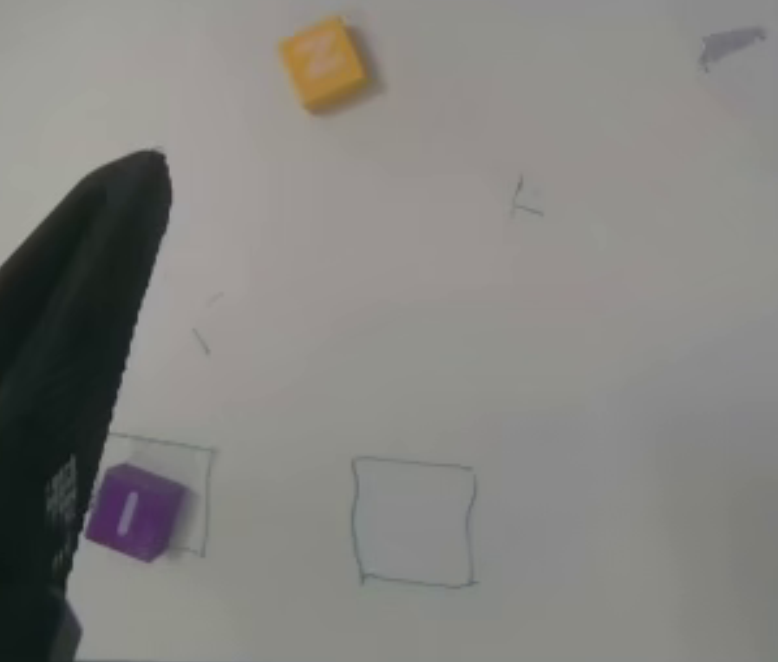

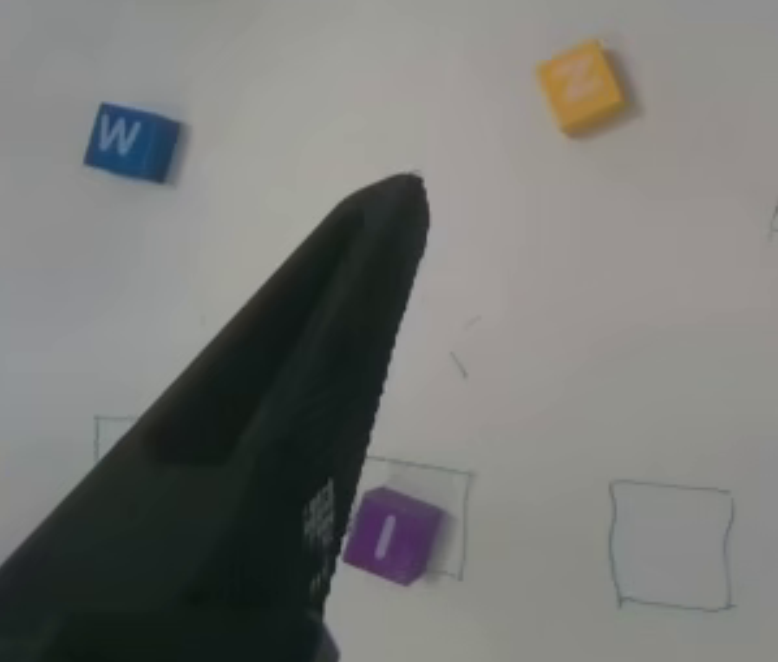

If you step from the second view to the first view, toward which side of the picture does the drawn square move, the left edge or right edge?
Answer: left edge
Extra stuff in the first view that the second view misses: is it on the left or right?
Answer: right
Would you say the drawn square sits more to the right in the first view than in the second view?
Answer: no
